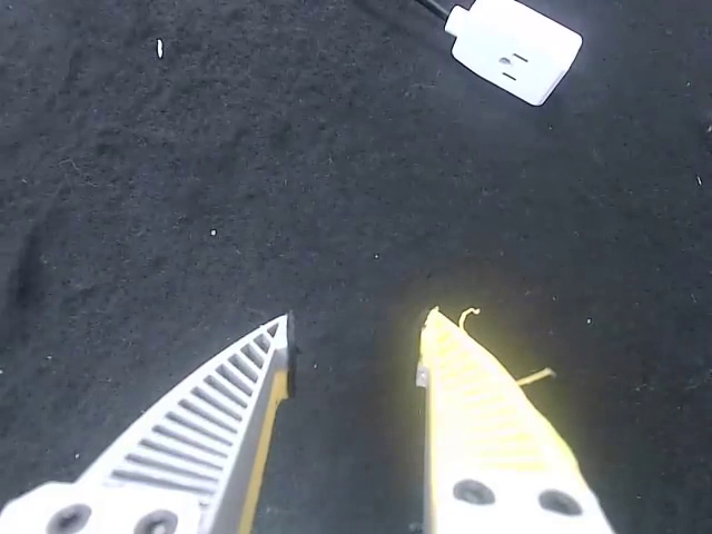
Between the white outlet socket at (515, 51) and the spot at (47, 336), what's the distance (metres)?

I get 0.213 metres.

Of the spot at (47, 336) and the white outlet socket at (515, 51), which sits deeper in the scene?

The white outlet socket at (515, 51) is deeper.

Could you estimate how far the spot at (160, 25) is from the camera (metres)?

Around 0.226 metres.

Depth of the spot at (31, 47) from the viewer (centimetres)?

21.2 centimetres.

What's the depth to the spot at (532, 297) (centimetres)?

About 19.9 centimetres from the camera.

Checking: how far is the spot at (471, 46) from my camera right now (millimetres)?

It's roughly 226 millimetres from the lens.

